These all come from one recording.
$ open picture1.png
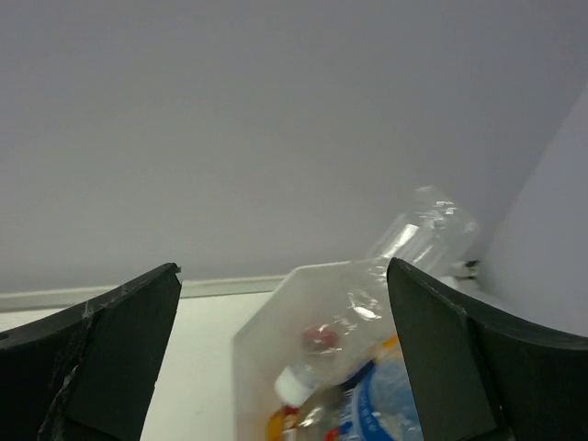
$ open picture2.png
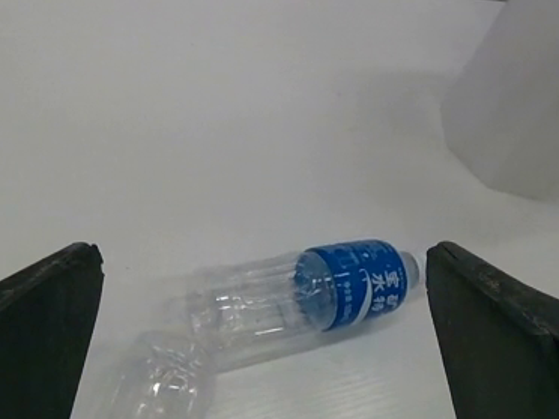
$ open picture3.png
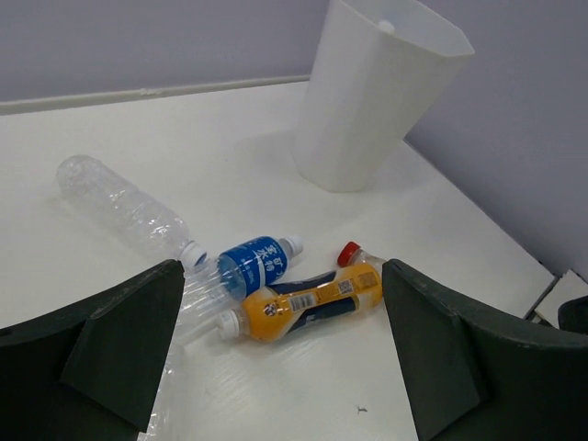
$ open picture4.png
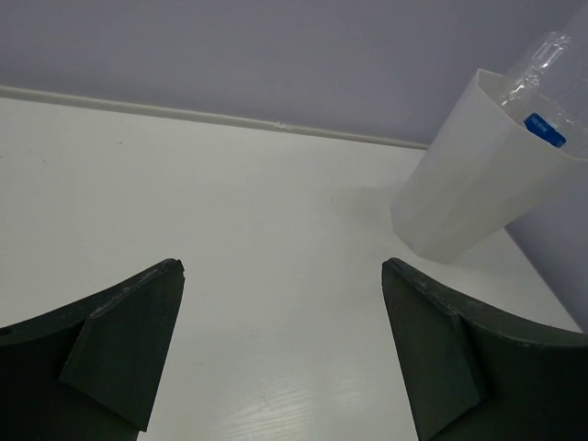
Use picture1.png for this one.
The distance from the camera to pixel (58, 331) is 0.080 m.
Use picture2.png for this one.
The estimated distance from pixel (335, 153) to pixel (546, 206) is 0.255 m.
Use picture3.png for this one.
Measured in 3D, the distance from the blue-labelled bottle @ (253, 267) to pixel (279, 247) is 0.048 m.
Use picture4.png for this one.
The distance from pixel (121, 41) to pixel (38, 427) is 0.652 m.
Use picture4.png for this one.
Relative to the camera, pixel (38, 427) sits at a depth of 0.070 m.
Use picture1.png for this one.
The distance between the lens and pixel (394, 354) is 0.297 m.
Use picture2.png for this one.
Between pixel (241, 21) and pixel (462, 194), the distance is 0.300 m.
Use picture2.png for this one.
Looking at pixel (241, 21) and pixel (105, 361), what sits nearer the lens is pixel (105, 361).
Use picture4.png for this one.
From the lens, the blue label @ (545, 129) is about 0.509 m away.
